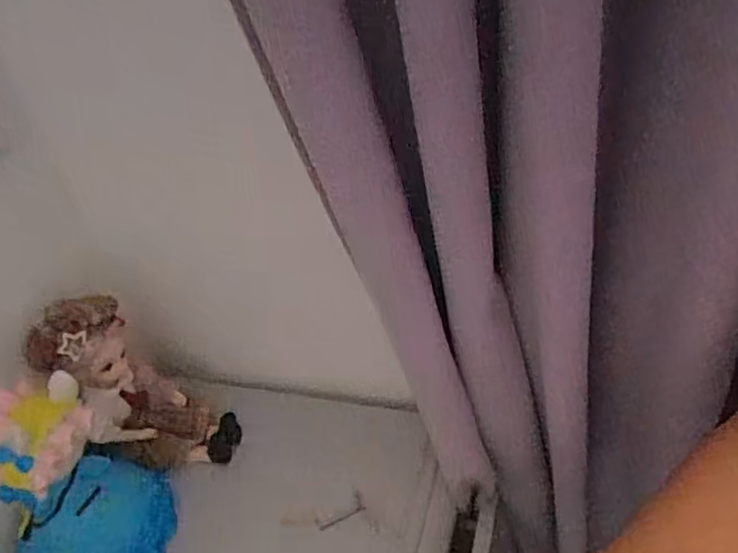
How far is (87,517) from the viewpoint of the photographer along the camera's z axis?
588mm

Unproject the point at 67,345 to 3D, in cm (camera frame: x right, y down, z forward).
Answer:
(-27.4, 6.3, 59.8)

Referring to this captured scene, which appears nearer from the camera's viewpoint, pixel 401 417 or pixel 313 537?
pixel 313 537

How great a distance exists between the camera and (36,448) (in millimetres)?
504

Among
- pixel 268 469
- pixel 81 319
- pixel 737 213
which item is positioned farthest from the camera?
pixel 268 469

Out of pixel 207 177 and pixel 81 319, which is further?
pixel 207 177

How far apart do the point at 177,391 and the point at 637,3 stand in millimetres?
592

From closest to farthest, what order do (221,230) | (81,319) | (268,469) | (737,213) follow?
(737,213), (81,319), (268,469), (221,230)

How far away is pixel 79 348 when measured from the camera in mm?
605

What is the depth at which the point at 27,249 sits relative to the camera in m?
0.786

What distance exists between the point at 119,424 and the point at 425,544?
0.322 meters

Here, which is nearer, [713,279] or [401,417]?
[713,279]

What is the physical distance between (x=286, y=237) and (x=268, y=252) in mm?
38

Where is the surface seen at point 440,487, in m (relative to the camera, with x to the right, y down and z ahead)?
(0.067, 0.197, 0.599)

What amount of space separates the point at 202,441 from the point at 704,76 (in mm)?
581

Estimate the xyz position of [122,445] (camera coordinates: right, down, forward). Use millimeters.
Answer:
(-247, 170, 657)

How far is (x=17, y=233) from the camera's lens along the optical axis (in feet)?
2.529

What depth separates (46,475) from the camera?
0.508 m

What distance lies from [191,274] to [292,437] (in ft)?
0.795

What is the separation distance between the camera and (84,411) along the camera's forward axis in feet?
1.770

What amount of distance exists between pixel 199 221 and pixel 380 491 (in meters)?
0.348

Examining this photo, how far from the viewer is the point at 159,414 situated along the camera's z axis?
0.684 m

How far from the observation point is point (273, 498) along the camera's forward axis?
2.085ft
